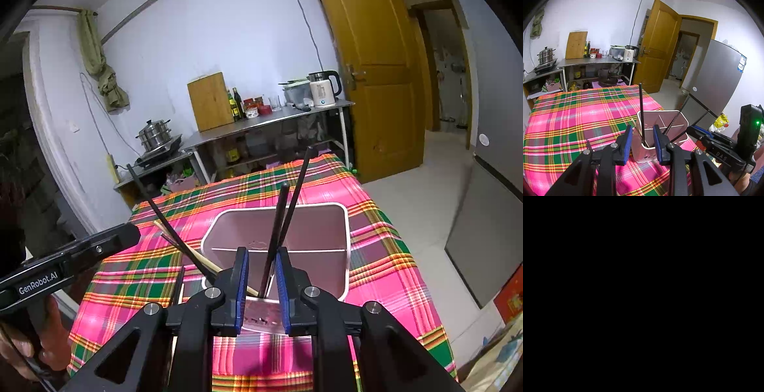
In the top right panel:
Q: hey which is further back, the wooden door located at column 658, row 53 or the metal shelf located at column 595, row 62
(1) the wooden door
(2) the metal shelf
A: 1
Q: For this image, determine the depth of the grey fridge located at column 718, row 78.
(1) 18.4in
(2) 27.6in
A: 2
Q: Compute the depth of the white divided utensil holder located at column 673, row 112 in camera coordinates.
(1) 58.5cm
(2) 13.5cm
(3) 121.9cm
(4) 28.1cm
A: 4
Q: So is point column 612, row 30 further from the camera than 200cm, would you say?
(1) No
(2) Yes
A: 1
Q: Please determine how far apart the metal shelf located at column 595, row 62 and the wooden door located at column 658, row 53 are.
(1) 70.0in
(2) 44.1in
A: 2
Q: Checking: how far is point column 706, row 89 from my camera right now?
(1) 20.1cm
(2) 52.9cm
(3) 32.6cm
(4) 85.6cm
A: 4
